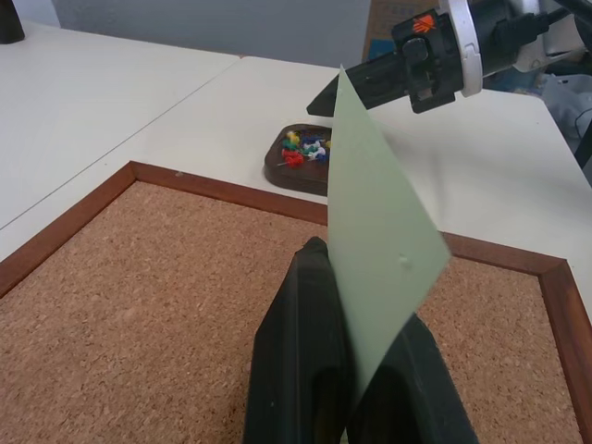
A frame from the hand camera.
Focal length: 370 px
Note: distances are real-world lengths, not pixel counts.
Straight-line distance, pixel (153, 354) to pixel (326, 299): 117 mm.
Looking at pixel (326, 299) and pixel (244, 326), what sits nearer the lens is pixel (326, 299).
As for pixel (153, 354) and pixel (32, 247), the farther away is pixel (32, 247).
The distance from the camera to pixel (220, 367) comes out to 153 mm.
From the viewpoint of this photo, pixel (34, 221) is 238 mm away.
